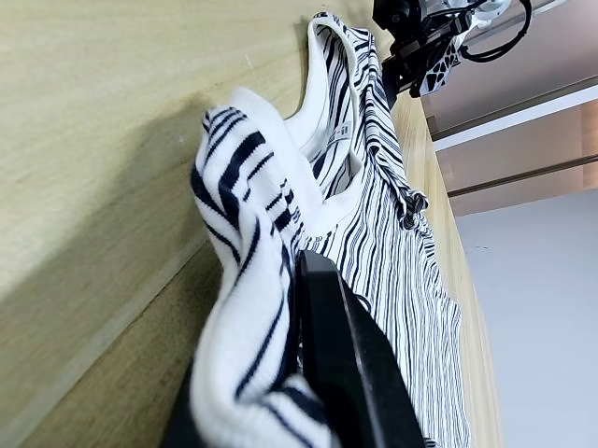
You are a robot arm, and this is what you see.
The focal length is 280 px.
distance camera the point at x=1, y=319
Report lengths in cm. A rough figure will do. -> 5
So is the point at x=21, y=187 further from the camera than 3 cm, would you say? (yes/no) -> yes
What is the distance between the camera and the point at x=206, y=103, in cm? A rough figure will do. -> 11
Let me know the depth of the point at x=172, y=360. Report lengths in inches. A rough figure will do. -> 3
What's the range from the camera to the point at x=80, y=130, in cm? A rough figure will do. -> 7
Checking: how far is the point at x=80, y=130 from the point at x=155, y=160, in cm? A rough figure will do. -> 2
